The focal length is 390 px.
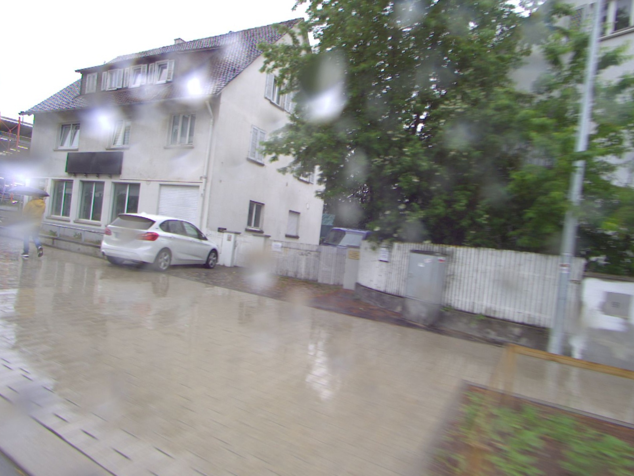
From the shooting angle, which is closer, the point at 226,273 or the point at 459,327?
the point at 459,327

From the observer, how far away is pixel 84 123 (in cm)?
2011

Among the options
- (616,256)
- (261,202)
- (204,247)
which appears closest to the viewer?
(616,256)

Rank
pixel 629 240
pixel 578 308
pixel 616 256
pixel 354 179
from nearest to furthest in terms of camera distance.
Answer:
1. pixel 578 308
2. pixel 629 240
3. pixel 616 256
4. pixel 354 179

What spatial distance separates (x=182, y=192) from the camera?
1646 cm

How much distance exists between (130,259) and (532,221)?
9.72m

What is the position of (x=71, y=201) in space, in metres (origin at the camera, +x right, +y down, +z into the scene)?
(-12.72, -1.82, 20.17)

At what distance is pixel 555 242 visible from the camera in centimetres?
689

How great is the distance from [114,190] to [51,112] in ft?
19.9

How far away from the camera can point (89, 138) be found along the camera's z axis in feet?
65.0

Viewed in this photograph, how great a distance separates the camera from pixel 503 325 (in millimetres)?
6911

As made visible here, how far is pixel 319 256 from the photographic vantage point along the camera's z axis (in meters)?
13.0

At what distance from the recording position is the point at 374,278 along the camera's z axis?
32.7 ft

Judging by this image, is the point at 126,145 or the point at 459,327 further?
the point at 126,145

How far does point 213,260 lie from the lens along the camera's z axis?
44.8 ft

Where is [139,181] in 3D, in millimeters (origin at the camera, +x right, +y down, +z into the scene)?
(-8021, -2459, 17642)

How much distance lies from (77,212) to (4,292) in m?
15.4

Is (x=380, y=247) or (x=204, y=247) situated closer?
(x=380, y=247)

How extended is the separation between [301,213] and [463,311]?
49.0 ft

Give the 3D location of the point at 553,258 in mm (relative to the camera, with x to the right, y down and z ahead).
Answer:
(3980, 329, 6636)

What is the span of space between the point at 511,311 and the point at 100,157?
19.1m

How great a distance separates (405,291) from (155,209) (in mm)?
12437

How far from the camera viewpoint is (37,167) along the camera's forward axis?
22.1 metres
